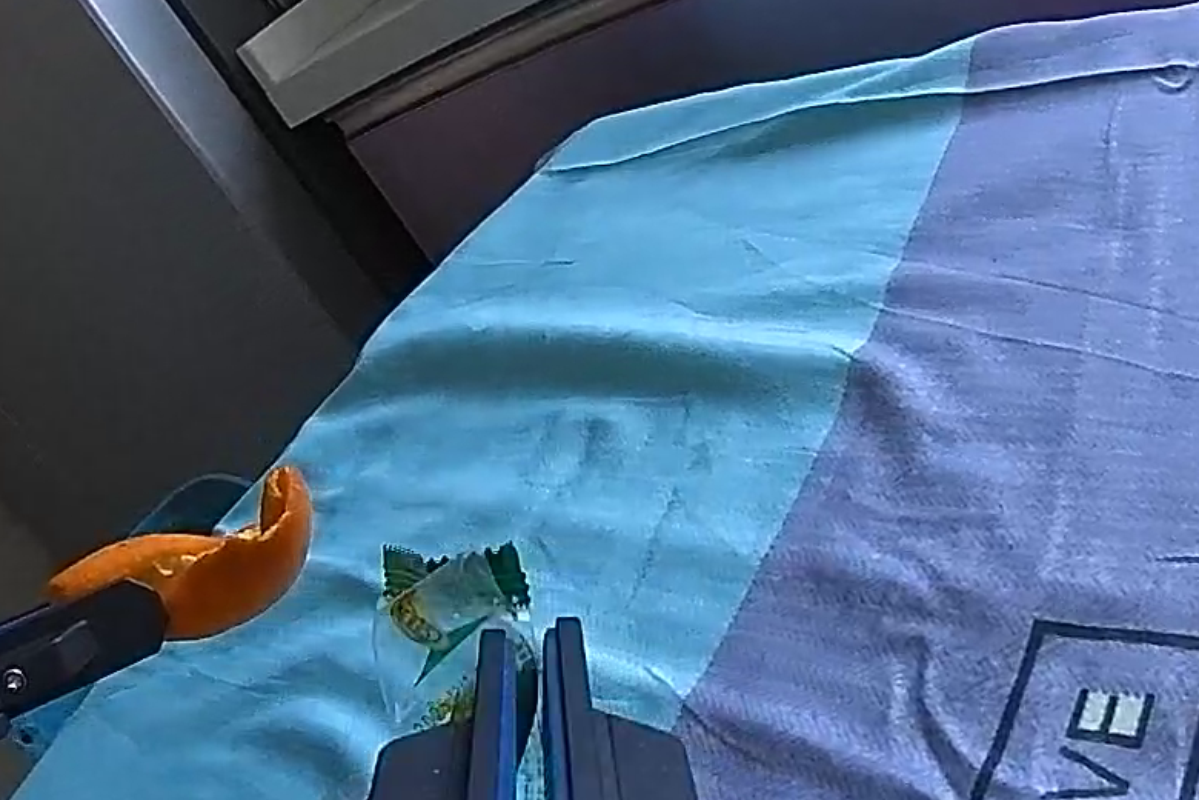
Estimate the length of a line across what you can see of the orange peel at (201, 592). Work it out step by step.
Physical span ≈ 2.4 cm
Endpoints: (175, 534), (219, 631)
Apparent span = √((219 - 175)² + (631 - 534)²) = 107 px
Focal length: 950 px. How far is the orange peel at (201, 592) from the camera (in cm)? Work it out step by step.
Depth = focal length · physical span / apparent span = 950 · 2.4 / 107 = 21.3 cm
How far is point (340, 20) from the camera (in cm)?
79.7
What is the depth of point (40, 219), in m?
0.826
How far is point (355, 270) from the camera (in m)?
0.814
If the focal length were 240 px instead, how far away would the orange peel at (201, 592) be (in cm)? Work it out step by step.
Depth = focal length · physical span / apparent span = 240 · 2.4 / 107 = 5.4 cm
